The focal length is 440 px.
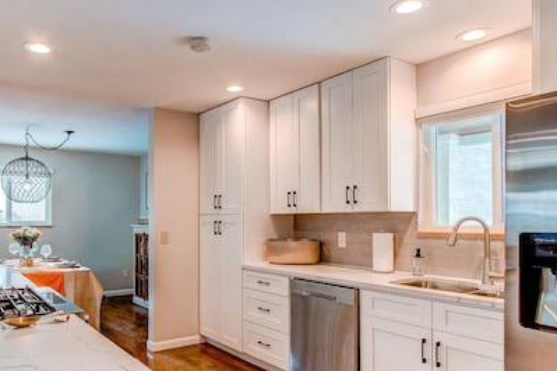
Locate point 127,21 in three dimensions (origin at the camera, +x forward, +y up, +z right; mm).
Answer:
(2319, 880, -816)

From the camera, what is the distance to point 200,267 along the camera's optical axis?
4363mm

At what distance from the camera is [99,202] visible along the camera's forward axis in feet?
22.6

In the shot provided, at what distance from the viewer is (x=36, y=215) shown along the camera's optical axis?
20.6 ft

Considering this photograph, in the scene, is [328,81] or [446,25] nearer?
[446,25]

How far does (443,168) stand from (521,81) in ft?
2.35

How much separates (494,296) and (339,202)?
1.23m

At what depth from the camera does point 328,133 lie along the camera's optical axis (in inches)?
138

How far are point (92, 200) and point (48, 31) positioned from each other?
4.88 metres

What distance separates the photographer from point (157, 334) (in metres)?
4.04

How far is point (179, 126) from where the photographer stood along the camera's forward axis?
4.36m

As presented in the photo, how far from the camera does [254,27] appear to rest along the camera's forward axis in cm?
249

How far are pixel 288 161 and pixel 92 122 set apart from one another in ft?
7.73

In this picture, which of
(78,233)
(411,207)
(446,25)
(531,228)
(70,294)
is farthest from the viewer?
(78,233)

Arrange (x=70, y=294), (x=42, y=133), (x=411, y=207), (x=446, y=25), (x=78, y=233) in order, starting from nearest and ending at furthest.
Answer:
1. (x=446, y=25)
2. (x=411, y=207)
3. (x=70, y=294)
4. (x=42, y=133)
5. (x=78, y=233)

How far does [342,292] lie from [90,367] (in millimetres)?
2034

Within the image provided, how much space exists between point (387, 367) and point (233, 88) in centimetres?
235

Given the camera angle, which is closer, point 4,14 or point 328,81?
point 4,14

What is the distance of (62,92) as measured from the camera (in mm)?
3580

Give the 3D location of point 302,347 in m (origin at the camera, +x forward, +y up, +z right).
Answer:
(3.22, -1.19, 0.16)

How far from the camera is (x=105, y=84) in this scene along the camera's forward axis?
3393 millimetres

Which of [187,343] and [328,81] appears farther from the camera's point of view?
[187,343]

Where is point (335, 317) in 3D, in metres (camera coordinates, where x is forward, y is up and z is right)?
(2.97, -0.88, 0.37)
